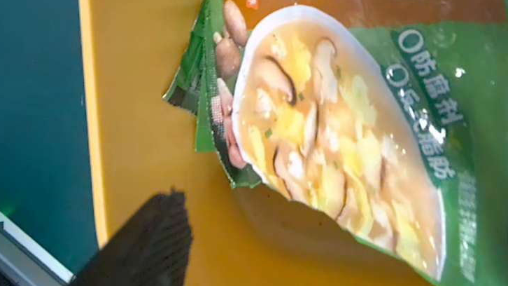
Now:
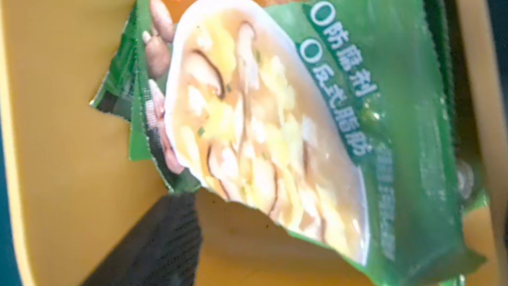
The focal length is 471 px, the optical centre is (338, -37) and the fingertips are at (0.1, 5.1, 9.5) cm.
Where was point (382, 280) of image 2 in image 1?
out of view
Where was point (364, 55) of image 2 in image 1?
[452, 85]
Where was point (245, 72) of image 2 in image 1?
[322, 85]
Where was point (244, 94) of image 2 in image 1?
[318, 104]
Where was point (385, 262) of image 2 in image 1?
[463, 281]
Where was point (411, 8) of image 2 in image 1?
out of view
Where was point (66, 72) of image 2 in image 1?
[142, 64]
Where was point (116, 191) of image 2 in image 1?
[184, 176]
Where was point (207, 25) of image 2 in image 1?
[283, 35]
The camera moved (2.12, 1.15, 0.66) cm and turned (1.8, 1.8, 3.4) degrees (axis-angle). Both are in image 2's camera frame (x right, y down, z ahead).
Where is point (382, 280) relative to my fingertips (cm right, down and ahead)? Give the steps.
In image 1: out of view, so can't triangulate
Depth by eye ≈ 10.5 cm
Right of the camera ≈ 1.0 cm
Down from the camera ≈ 6.6 cm
From the fingertips = (right, down, depth) - fingertips = (1.0, 6.6, 10.5) - (0.1, 5.1, 9.5) = (0.9, 1.5, 1.0) cm
Between the fingers? no
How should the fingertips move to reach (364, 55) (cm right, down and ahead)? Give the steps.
In image 1: (452, 85)
Lens distortion: small
Without the rotation = (452, 85) rotated by (-1.8, -1.8, -3.4) degrees = (445, 93)
Shift in x = 445 - 364 = 81 px
Pixels from centre = 445 - 338 = 107 px
Depth = (focal length · move right - pixels from centre · move ahead) / shift = (471 · 2.12 - 107 · 0.66) / 81 = (998.52 - 70.62) / 81 = 927.9 / 81 = 11.5 cm
Right of the camera ≈ 0.6 cm
Down from the camera ≈ 2.1 cm
From the fingertips = (right, down, depth) - fingertips = (0.6, 2.1, 11.5) - (0.1, 5.1, 9.5) = (0.5, -3.0, 2.0) cm
Between the fingers? no
